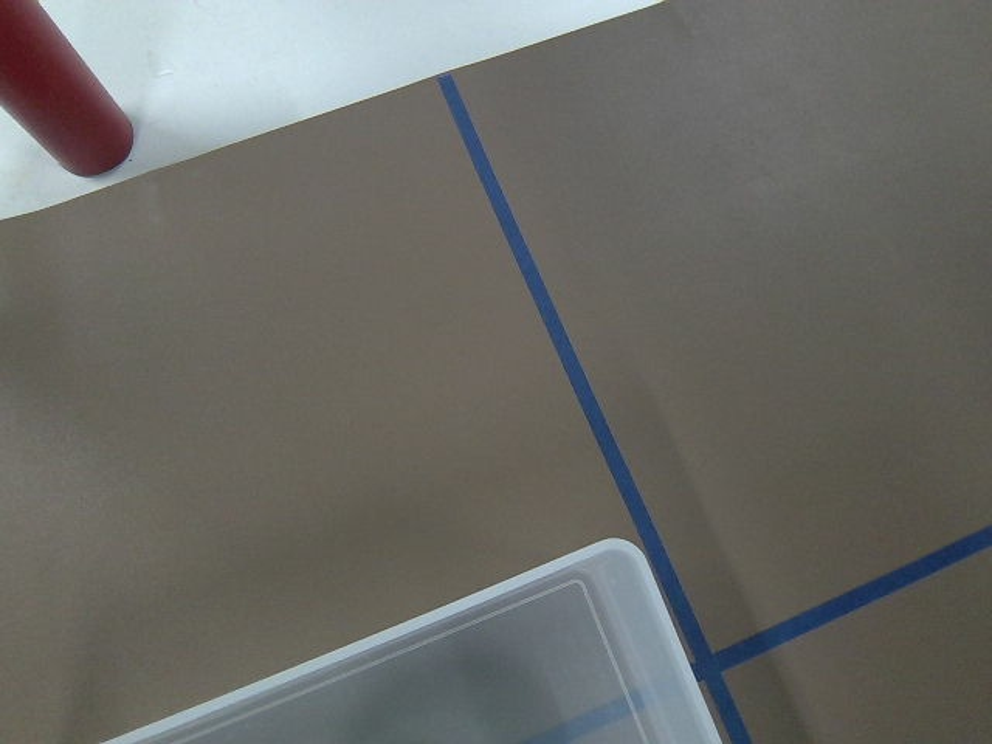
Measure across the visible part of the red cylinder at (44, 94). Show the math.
True size ≈ 6.1 cm
Edge pixels: (14, 118), (84, 64)
Size in pixels = √((84 - 14)² + (118 - 64)²) = 88 px
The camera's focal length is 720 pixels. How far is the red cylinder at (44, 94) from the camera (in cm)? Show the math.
Depth = focal length × true size / size in pixels = 720 × 6.1 / 88 = 49.9 cm
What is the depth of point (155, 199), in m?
0.46
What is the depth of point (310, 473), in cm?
41.8
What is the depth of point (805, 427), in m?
0.43
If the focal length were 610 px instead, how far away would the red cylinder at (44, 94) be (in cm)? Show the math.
Depth = focal length × true size / size in pixels = 610 × 6.1 / 88 = 42.3 cm
